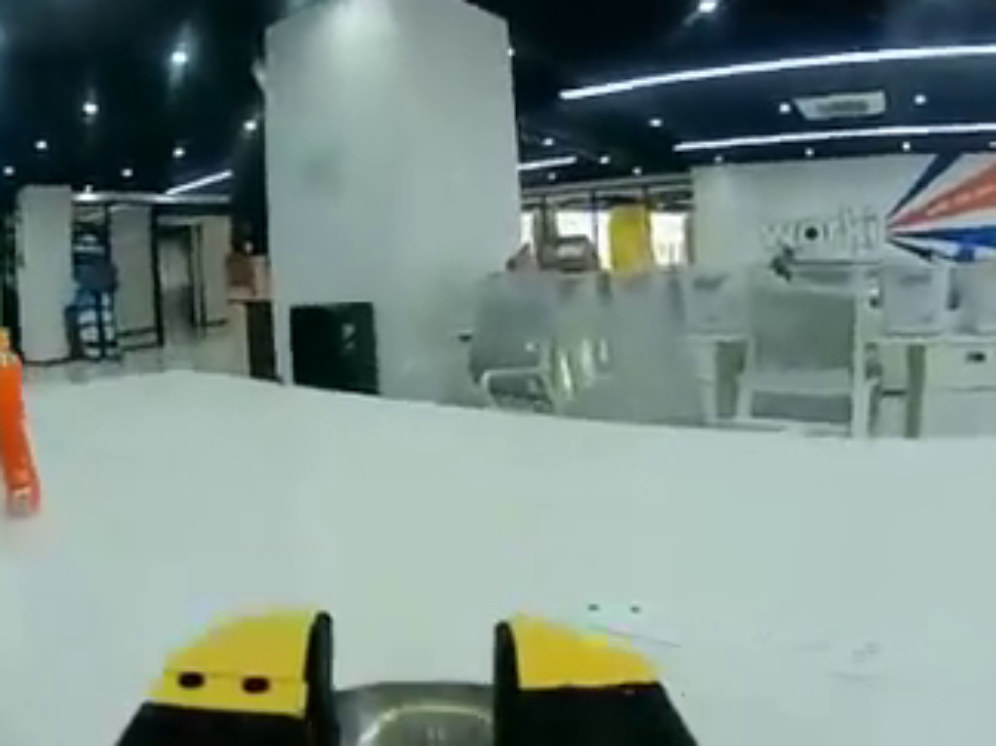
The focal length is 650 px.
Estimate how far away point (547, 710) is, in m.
0.075
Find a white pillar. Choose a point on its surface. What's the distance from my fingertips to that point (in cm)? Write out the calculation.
Where the fingertips would meet: pixel (471, 573), depth ≈ 12.8 cm
White pillar: pixel (396, 195), depth ≈ 305.6 cm
Forward = object depth − fingertip depth = 305.6 − 12.8 = 292.8 cm
Right of the fingertips ≈ -11.2 cm
Down from the fingertips ≈ -58.7 cm
Distance = √(forward² + right² + down²) = √(292.8² + (-11.2)² + (-58.7)²) = 298.8 cm
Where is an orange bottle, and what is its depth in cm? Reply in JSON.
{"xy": [4, 371], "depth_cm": 66.6}
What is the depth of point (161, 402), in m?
1.435
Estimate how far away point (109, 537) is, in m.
0.645
